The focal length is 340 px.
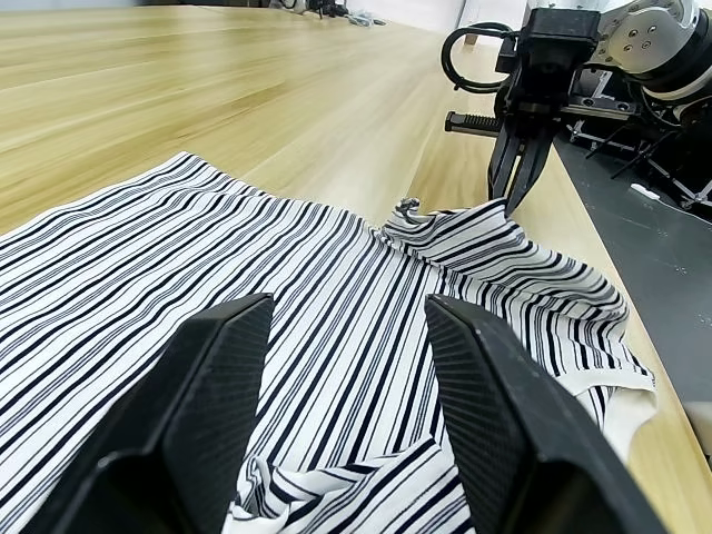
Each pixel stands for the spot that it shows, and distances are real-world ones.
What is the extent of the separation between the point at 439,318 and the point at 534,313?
20.4 cm

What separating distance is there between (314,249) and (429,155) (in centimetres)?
30.2

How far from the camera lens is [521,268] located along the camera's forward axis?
254 millimetres

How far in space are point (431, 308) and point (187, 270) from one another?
18.6 centimetres

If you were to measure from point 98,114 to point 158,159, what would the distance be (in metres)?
0.13

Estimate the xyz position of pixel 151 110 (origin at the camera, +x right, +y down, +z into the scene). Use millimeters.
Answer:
(-248, -208, 403)

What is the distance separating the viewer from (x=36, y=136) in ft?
1.02

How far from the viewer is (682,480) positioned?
0.627ft

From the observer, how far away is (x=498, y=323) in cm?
7.3

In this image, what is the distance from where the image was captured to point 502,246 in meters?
0.25

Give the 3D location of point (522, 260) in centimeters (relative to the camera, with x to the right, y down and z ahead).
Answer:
(12.1, -1.8, 25.1)

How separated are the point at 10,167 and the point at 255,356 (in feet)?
1.09

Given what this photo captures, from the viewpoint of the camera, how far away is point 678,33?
0.781 ft

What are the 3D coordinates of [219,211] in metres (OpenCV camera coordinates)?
(-0.116, -0.061, 0.280)

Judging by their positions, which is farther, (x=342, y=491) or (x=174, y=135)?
(x=174, y=135)

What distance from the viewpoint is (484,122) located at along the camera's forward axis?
0.32 m

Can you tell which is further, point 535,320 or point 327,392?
point 535,320

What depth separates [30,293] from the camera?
189mm

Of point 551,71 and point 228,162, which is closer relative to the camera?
point 551,71

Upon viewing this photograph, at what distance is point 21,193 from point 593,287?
0.43 m

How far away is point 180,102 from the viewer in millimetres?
434

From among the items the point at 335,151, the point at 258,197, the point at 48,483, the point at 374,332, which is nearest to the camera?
the point at 48,483

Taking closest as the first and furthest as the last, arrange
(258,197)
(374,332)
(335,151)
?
(374,332) < (258,197) < (335,151)
